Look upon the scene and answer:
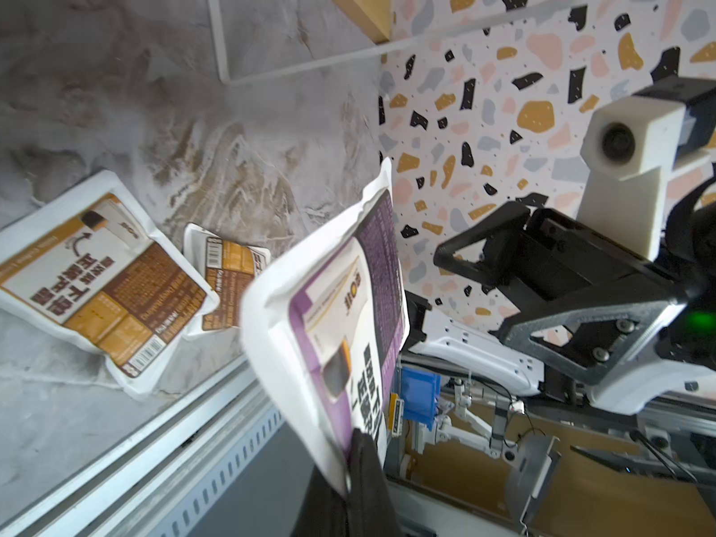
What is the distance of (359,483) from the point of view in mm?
70

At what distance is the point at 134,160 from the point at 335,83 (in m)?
0.341

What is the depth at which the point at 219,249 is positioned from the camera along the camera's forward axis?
26.8cm

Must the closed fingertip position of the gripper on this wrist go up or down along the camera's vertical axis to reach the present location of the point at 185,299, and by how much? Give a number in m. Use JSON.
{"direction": "up", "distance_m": 0.031}

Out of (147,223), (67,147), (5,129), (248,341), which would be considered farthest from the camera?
(147,223)

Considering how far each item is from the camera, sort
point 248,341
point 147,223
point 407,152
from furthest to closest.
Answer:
point 407,152 > point 147,223 > point 248,341

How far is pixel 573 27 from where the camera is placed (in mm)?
547

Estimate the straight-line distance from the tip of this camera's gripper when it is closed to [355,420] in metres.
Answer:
0.009

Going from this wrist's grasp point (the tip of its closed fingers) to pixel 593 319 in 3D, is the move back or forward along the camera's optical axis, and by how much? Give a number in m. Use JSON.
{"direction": "forward", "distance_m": 0.078}

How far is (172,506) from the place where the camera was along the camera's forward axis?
0.259 meters

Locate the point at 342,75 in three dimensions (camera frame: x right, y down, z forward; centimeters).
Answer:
(-2.7, -28.4, 48.6)

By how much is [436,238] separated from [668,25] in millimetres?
474

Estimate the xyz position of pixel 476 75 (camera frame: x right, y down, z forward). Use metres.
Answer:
(0.232, -0.356, 0.617)

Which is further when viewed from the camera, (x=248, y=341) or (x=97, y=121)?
(x=97, y=121)

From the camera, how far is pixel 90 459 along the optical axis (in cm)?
20.2

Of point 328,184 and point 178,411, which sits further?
point 328,184

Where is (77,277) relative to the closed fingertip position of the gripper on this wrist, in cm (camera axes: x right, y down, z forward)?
(-16.5, -4.9, 8.1)

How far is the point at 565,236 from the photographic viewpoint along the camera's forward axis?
21.6 cm

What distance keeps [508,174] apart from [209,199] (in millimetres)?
593

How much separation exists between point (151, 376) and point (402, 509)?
10.447 ft

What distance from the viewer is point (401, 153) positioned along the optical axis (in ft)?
2.320

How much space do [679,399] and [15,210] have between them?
0.967m

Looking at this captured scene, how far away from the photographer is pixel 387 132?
2.312ft

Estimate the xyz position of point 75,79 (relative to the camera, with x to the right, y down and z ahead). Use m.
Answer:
(-0.175, -0.109, 0.184)

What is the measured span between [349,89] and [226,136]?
0.295 m

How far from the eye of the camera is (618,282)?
178mm

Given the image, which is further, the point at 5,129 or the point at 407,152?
the point at 407,152
